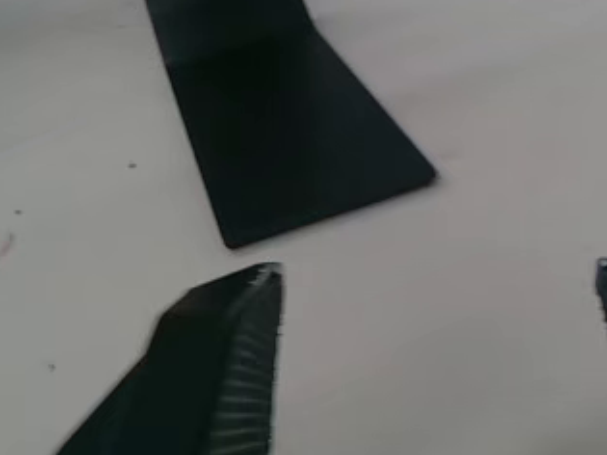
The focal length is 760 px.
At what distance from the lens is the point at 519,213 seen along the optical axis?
0.18 m

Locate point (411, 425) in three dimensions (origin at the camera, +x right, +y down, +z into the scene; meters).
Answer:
(0.020, 0.036, 0.138)

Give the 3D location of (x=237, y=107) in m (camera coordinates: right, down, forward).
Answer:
(-0.019, -0.035, 0.224)

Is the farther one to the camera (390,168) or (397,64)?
(397,64)

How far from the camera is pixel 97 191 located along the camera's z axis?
0.21 metres

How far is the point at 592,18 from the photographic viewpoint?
0.24 m

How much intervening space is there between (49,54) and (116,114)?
0.186ft

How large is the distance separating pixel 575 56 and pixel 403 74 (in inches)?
2.10

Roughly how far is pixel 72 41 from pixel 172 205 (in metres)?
0.12

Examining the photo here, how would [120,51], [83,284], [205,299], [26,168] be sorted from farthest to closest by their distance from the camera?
[120,51]
[26,168]
[83,284]
[205,299]

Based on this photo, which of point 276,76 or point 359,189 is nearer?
point 359,189

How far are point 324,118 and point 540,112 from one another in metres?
0.06

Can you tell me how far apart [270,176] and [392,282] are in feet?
0.16

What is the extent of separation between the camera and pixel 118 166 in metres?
0.21

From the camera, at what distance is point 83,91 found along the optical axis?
250 millimetres

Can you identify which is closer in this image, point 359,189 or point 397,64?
point 359,189

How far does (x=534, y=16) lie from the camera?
0.25 meters

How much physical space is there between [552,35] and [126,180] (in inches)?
5.52

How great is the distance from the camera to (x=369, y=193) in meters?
0.19

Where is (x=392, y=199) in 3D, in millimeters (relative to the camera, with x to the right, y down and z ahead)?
(22, -7, 188)

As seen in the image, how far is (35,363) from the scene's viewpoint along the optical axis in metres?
0.16

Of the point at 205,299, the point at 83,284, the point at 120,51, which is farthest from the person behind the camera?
the point at 120,51

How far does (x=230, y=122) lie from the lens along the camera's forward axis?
219 mm
